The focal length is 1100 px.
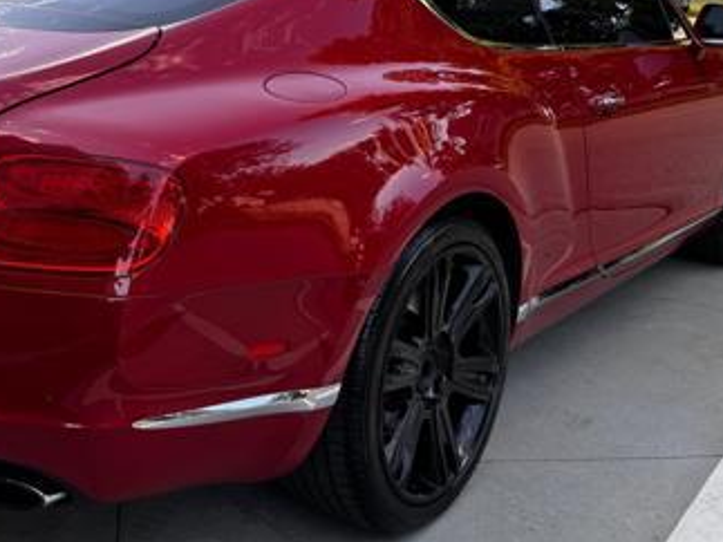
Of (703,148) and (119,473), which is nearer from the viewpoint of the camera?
(119,473)

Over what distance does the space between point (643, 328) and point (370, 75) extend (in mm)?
2400

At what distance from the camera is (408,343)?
272 cm

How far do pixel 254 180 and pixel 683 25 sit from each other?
2.86m

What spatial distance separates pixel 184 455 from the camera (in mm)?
2192

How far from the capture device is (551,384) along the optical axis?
12.9 feet

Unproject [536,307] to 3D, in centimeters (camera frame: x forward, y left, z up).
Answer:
(335, -51, -11)

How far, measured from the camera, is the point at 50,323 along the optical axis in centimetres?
198

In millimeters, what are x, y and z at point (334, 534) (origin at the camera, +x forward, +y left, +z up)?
(2848, 71, -669)

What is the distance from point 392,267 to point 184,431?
2.08 feet

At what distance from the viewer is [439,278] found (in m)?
2.76

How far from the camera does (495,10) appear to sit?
3248 millimetres

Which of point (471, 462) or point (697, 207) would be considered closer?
point (471, 462)

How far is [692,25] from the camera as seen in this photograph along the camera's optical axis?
15.7 feet

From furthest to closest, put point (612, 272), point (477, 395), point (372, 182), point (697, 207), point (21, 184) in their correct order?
point (697, 207)
point (612, 272)
point (477, 395)
point (372, 182)
point (21, 184)

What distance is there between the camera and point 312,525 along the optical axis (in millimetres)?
2887

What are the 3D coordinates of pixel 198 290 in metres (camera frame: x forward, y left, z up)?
(2.07, 0.31, -0.04)

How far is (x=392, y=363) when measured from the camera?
2655 mm

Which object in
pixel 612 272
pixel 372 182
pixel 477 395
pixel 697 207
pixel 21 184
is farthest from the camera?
pixel 697 207

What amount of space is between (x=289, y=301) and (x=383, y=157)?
429 mm

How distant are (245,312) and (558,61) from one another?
164cm

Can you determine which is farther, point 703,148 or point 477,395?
point 703,148

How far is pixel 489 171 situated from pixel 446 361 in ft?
1.63
